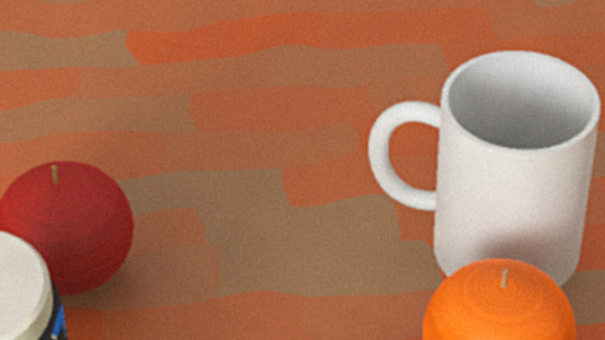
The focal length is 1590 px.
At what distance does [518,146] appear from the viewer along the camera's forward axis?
82.9 centimetres

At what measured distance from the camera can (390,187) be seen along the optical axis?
817 mm

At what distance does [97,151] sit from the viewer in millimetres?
892

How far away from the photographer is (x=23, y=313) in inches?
24.72

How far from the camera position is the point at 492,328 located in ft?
2.328

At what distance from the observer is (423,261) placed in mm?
825

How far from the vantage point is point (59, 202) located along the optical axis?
0.774 m

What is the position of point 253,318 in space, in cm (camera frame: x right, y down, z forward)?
(-2.4, 7.4, 79.9)

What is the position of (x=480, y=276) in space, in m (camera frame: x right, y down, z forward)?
(0.082, 0.049, 0.728)

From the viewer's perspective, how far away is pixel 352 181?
87.0 cm

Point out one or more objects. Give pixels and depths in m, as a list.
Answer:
- mug (498, 181): 0.749 m
